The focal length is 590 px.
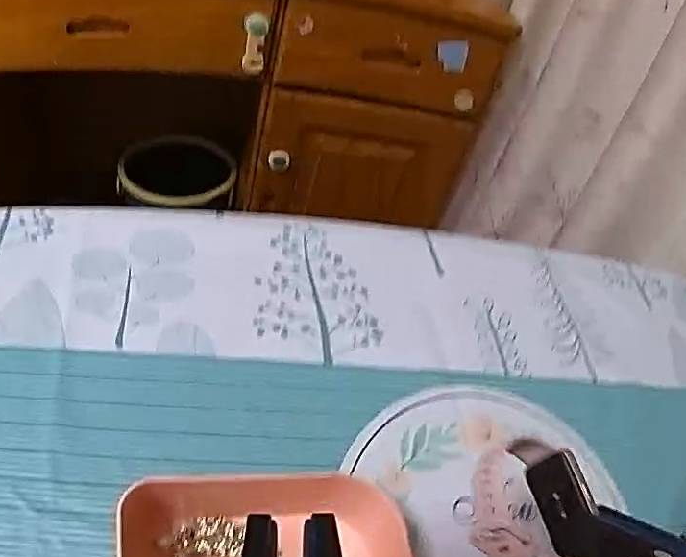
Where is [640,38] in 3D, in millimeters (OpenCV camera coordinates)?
(346, -291, 588)

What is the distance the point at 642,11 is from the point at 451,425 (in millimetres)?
557

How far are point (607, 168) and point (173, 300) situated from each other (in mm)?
516

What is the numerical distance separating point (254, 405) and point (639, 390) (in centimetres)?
30.3

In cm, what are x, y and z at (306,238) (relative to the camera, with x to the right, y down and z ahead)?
(-2.6, -3.0, 43.8)

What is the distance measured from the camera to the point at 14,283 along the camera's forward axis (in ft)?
1.13

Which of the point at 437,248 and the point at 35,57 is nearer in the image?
the point at 437,248

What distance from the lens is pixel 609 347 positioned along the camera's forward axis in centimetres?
44.7

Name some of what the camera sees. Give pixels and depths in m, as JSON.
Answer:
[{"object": "pink jewelry tray", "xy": [382, 550], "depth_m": 0.261}]

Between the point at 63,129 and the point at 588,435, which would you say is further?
the point at 63,129

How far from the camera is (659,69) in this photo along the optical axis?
21.43 inches

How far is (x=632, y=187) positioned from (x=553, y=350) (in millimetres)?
298

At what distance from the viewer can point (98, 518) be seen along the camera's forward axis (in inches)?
10.12

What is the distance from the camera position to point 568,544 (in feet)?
0.70

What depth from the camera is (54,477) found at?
26.4 cm

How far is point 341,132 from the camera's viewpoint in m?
0.91

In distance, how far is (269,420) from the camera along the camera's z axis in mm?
323

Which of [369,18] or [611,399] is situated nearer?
[611,399]
